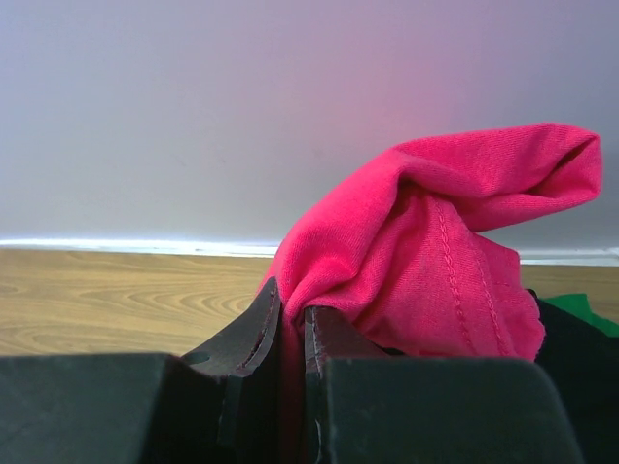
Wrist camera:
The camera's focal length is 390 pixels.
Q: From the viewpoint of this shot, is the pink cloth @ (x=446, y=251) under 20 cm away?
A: yep
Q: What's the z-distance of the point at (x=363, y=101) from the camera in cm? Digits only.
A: 23.4
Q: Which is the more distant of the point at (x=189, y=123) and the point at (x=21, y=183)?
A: point at (x=21, y=183)
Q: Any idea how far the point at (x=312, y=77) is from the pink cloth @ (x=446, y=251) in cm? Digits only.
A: 14.6
